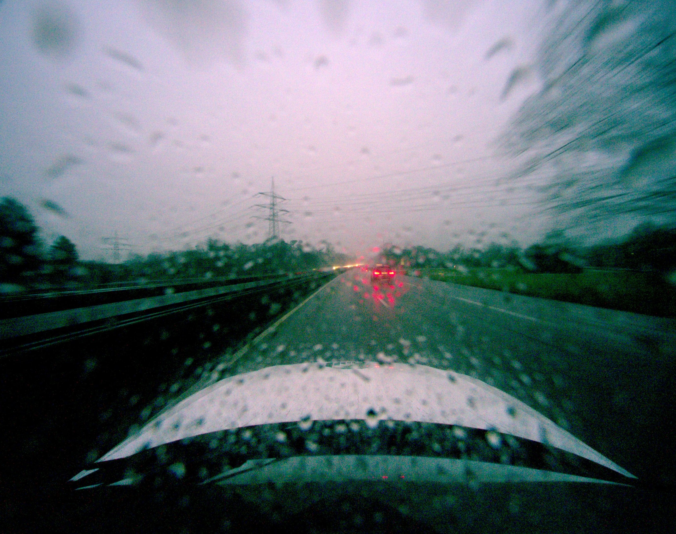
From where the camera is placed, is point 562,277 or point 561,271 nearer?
point 562,277

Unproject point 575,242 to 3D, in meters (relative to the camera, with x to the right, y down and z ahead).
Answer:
(14.95, -1.43, 16.21)

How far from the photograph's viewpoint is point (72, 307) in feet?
10.4

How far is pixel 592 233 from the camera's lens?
50.4 ft

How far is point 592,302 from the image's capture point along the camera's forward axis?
10.2m

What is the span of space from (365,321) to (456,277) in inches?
864

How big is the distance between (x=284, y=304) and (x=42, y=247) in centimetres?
8166

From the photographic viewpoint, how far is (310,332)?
599 centimetres

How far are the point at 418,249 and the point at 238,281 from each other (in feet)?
155

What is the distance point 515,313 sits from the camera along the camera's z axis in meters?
8.13

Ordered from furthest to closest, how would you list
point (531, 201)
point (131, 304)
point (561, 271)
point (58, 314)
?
point (561, 271) > point (531, 201) > point (131, 304) > point (58, 314)

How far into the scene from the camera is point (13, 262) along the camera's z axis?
5331 centimetres

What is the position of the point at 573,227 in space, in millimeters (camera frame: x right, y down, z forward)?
(13547, -2196, 14868)

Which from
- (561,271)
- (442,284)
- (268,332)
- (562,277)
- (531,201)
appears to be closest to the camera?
(268,332)

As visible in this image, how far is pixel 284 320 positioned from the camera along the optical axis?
24.3 feet

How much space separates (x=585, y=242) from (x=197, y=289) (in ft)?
69.9

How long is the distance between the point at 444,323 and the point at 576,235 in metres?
15.5

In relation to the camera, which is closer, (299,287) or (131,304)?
(131,304)

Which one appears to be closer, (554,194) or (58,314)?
(58,314)

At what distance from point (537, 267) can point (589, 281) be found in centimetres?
2468

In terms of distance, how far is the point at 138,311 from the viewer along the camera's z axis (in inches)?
174

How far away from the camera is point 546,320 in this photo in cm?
711

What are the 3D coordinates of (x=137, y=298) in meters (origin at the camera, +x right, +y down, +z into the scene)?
(-3.41, 0.54, 4.20)
